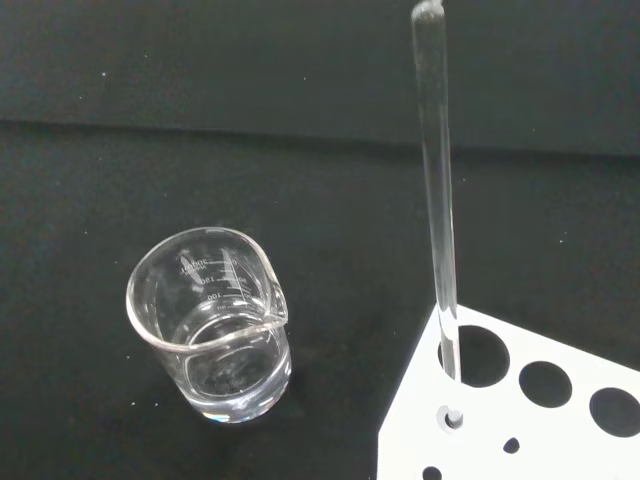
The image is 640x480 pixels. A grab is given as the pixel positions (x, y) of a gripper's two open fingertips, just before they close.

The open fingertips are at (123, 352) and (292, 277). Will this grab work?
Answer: Yes

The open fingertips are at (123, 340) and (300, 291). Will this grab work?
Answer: Yes

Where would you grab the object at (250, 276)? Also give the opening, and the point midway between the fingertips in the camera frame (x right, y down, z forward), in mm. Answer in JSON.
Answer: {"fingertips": [[123, 353], [294, 280]], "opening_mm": 89, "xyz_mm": [-55, 37, 303]}

